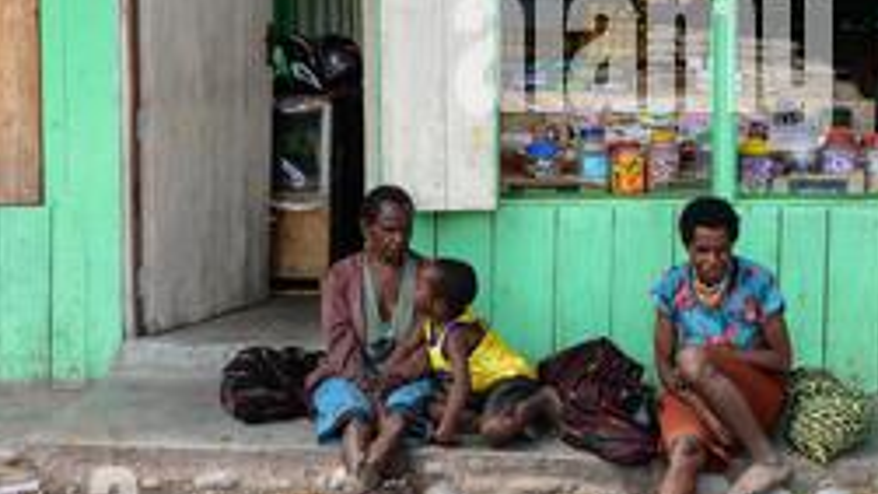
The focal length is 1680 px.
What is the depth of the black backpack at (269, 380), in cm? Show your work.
Endpoints: (222, 368), (315, 368)
Real size ≈ 32.8 cm
Apparent size = 315 - 222 = 93 px
Distance from the camera = focal length · real size / apparent size = 1680 · 32.8 / 93 = 592.5 cm
